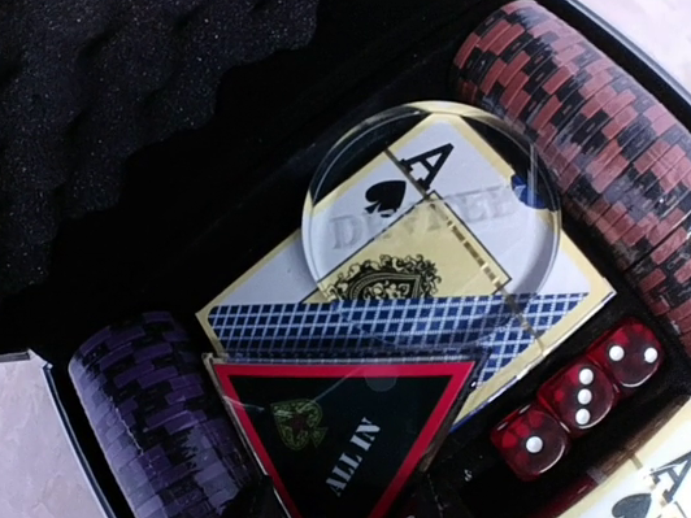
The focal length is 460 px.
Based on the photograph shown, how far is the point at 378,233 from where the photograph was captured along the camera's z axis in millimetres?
110

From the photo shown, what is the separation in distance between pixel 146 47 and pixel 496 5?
0.090m

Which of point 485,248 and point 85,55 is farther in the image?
point 485,248

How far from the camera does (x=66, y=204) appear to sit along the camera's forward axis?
10.6 cm

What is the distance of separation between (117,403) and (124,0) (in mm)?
92

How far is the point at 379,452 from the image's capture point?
9.1 cm

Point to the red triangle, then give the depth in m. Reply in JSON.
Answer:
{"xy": [344, 447], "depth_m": 0.093}

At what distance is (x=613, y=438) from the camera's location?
0.093m

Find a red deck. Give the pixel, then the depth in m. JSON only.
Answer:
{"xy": [634, 505], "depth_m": 0.082}

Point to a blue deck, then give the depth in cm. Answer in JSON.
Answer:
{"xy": [363, 317], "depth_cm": 10.7}

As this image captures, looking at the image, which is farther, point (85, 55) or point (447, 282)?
point (447, 282)

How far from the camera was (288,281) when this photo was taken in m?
0.116

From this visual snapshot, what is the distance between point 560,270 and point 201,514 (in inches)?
4.01

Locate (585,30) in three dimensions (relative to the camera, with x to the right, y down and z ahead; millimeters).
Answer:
(68, -65, 108)

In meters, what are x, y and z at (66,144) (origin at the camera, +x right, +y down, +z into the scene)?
(-0.064, -0.027, 0.090)

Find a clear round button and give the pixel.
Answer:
(429, 207)

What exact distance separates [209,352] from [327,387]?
0.039 metres

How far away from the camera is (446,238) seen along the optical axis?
106 millimetres

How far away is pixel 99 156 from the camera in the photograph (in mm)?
101

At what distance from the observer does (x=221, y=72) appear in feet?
0.354
